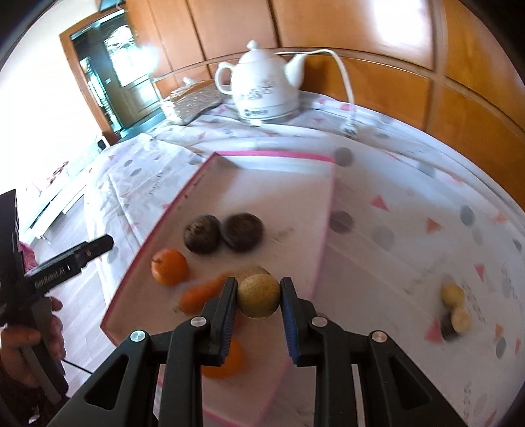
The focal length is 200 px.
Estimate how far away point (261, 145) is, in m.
0.317
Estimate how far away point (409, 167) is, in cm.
22.0
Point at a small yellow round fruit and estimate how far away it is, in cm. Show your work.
Position in the image: (259, 295)
Edge pixels: (258, 273), (259, 318)
Size in pixels = √((259 - 258)² + (318 - 273)²) = 45 px
Real size ≈ 2.5 cm
Distance = focal length · real size / size in pixels = 200 · 2.5 / 45 = 11.1 cm
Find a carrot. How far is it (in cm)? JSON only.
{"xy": [200, 294], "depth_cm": 17.3}
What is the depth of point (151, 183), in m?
0.349
